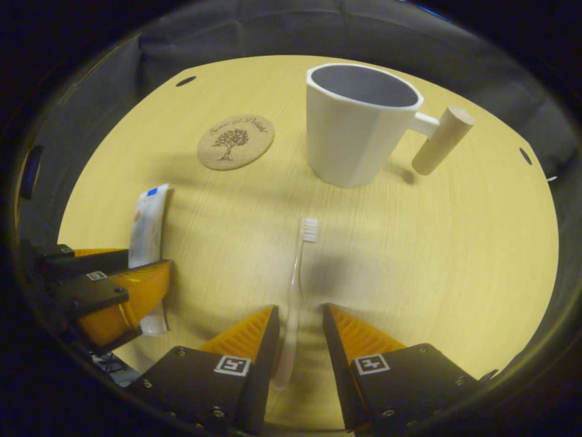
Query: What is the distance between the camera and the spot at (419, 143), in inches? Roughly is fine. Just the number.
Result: 8
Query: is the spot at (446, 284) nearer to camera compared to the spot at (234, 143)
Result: yes
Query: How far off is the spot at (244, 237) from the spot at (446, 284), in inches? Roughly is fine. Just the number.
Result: 8
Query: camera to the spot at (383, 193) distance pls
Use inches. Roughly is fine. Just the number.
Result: 7
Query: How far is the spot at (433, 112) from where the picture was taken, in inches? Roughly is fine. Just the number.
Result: 9
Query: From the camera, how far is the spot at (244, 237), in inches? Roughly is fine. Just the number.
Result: 7
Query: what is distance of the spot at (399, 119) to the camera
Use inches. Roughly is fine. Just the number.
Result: 3
